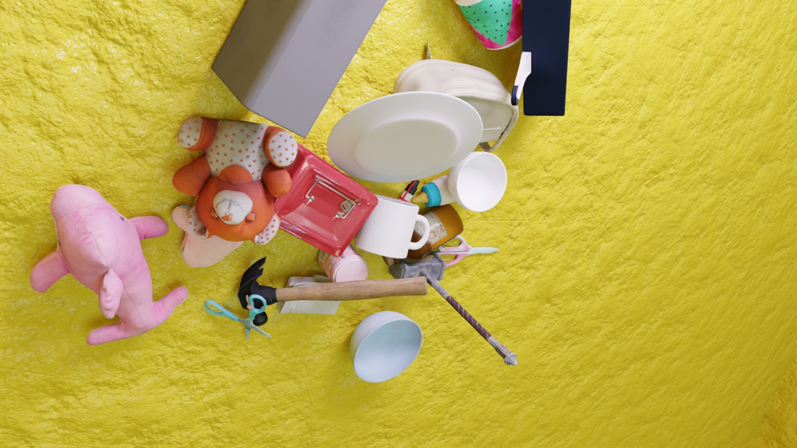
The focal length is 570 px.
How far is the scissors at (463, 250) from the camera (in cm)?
117.6
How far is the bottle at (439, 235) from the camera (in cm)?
105.4
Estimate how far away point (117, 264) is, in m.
0.707
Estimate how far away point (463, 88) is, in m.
0.889
